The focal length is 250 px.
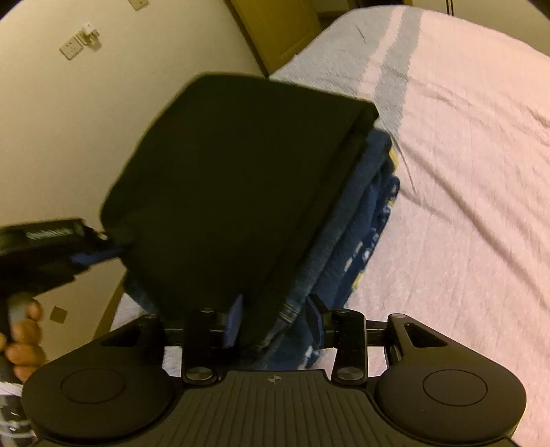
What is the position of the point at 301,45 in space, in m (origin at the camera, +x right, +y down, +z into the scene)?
(0.190, -1.180, 1.230)

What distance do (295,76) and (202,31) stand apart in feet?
2.758

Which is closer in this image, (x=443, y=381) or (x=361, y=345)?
(x=443, y=381)

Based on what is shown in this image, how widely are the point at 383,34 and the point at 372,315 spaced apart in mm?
645

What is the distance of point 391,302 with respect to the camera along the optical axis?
9.80 inches

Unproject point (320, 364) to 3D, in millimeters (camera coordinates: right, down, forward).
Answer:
(53, 134, 244)

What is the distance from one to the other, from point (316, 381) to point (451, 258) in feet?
0.908

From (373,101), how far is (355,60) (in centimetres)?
15.6

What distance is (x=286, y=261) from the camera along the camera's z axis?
0.163 metres

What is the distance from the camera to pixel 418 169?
0.303 m

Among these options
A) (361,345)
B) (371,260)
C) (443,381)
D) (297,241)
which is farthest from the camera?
(371,260)

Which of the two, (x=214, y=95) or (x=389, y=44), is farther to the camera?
(x=389, y=44)

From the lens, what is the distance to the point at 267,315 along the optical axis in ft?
0.516

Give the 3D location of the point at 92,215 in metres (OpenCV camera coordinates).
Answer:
(-0.783, -0.097, 0.922)

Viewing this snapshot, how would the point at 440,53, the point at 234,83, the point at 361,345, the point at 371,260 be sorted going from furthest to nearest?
the point at 440,53, the point at 371,260, the point at 234,83, the point at 361,345

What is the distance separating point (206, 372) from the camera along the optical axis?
2.29 inches

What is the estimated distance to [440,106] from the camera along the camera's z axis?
1.068 ft

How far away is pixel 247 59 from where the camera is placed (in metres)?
1.137

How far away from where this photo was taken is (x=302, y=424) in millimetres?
41

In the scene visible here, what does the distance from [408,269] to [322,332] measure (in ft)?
0.718

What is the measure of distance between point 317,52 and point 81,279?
1297 millimetres

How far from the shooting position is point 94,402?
0.038 metres

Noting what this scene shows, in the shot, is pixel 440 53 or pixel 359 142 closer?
pixel 359 142
